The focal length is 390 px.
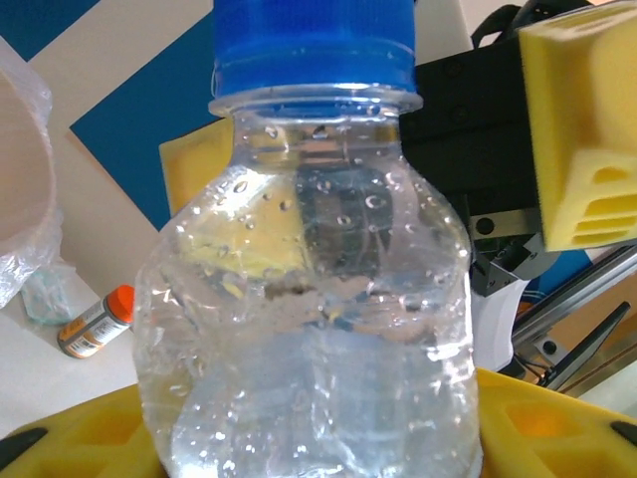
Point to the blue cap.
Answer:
[314,45]

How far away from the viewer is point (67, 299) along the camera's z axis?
1.877 ft

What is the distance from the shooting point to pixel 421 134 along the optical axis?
0.420 ft

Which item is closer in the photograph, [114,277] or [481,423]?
[481,423]

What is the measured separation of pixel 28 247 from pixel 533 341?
84.9cm

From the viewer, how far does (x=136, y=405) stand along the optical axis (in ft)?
0.234

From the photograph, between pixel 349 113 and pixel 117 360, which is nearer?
pixel 349 113

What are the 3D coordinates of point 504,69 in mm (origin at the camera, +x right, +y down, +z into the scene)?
(56, -51, 117)

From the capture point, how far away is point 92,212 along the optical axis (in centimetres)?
67.6

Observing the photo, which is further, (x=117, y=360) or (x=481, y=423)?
(x=117, y=360)

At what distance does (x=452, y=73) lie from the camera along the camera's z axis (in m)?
0.122

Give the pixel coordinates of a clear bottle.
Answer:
[318, 299]

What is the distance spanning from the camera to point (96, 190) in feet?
2.197

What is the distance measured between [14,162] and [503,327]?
1.252ft

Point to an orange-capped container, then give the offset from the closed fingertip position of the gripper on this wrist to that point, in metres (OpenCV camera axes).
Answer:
[97, 324], offset (-0.295, 0.078, 0.420)

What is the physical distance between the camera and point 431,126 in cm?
12.6

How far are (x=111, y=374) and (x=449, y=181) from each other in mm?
595

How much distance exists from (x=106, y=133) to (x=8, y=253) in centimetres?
59.0

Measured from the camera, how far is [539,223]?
12.3cm

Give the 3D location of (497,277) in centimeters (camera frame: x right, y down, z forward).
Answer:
(11.5, 2.5, 25.2)
